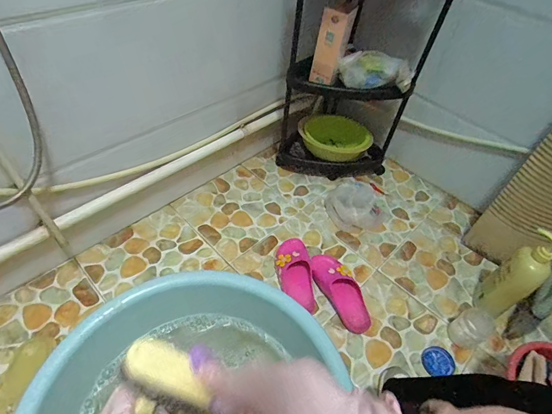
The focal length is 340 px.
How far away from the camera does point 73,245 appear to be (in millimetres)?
1059

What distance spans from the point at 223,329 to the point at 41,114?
0.640m

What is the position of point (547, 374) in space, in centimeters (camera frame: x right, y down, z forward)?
(50.8, 31.3, 64.0)

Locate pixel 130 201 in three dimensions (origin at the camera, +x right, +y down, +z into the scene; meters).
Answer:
(-0.498, -0.018, 1.170)

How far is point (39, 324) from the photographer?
83.0 cm

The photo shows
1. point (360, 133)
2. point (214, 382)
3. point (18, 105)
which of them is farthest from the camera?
point (360, 133)

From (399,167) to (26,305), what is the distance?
3.985 ft

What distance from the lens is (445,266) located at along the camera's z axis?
3.235 ft

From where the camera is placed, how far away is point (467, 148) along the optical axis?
1.066m

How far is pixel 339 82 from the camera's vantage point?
0.964 meters

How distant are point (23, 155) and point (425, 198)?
111.0 centimetres

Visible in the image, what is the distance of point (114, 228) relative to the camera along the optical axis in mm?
1142

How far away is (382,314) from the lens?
88.8 cm

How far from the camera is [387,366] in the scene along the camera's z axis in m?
0.799

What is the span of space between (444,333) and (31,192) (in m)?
0.996

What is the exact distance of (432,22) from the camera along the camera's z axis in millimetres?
816

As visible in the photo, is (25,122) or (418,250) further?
(418,250)

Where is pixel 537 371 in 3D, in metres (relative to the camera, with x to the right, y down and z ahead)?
(0.496, 0.312, 0.649)

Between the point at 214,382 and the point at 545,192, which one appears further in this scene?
the point at 545,192

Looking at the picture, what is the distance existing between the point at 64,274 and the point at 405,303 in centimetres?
91.0

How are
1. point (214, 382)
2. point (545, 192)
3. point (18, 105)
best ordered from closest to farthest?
point (214, 382), point (18, 105), point (545, 192)

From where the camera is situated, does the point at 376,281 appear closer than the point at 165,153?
Yes

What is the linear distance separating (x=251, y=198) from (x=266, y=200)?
0.050 m
